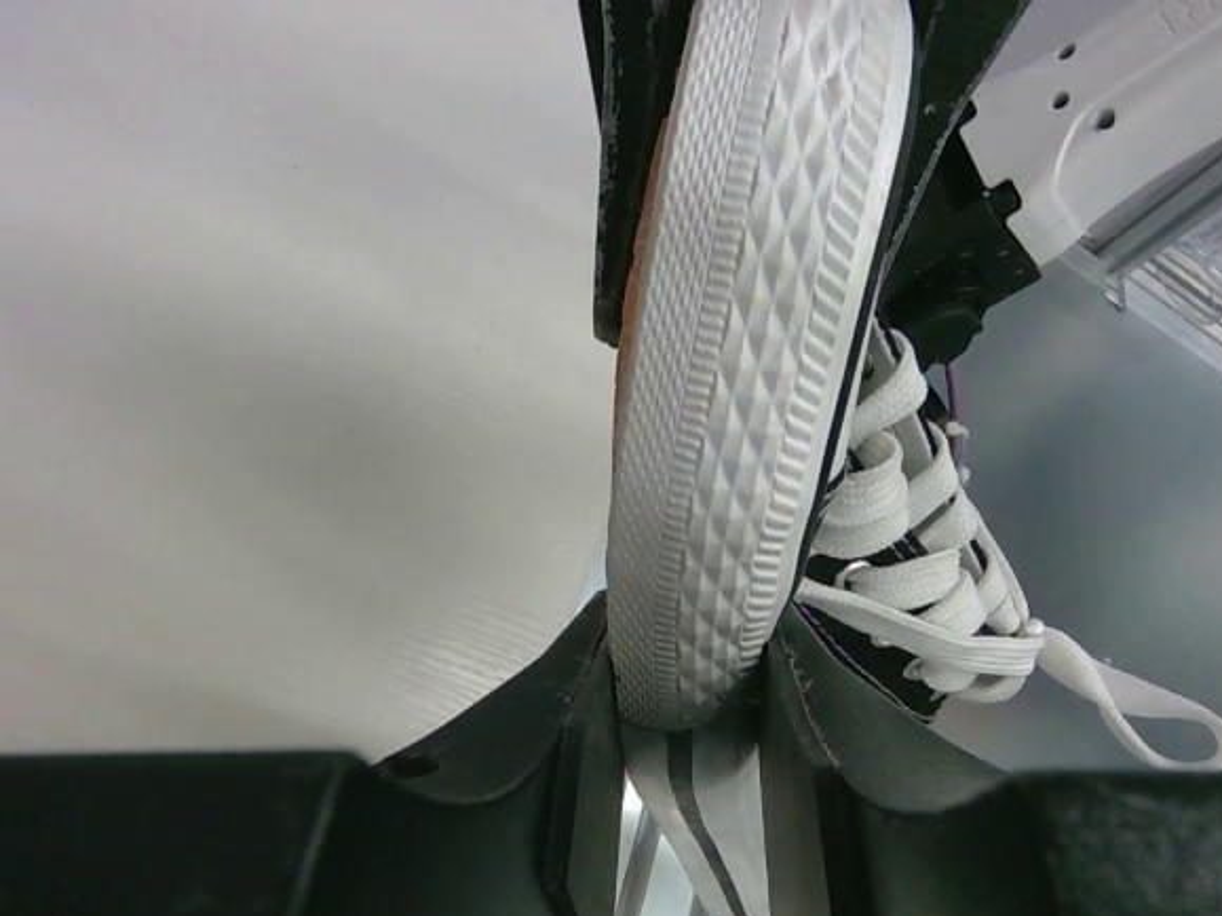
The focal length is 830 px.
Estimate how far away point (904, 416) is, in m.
0.161
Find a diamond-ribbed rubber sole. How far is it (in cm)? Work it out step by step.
Location: (786, 127)
Endpoints: (626, 335), (854, 378)
Size in pixels = √((854 − 626)² + (378 − 335)²) = 232 px
Physical size ≈ 2.6 cm
Depth = focal length × physical size ÷ size in pixels = 830 × 2.6 ÷ 232 = 9.3 cm
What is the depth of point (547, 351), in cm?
39.4
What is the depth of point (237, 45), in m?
0.381
